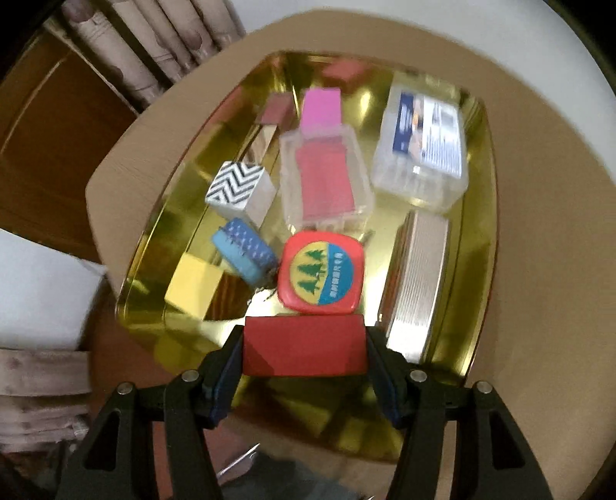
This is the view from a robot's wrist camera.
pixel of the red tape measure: x=322, y=272
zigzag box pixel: x=238, y=186
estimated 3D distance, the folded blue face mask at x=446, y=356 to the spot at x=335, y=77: not visible
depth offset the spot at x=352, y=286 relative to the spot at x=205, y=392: 51mm
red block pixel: x=303, y=344
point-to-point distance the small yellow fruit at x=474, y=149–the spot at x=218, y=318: not in this picture
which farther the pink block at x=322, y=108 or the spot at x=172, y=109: the spot at x=172, y=109
